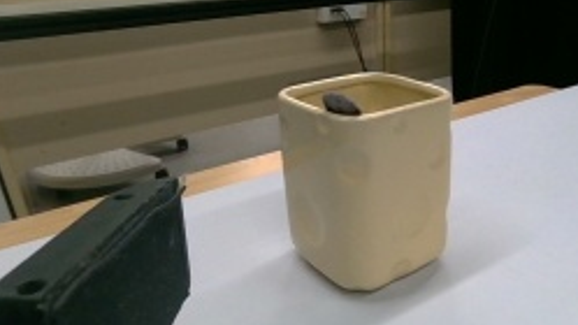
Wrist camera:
the cup longest visible dimension:
13.8 centimeters.
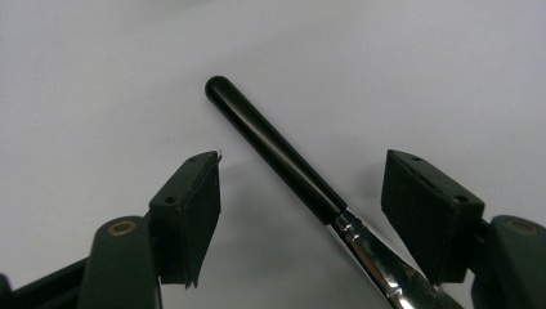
the black handle longest visible dimension:
7.3 centimeters.
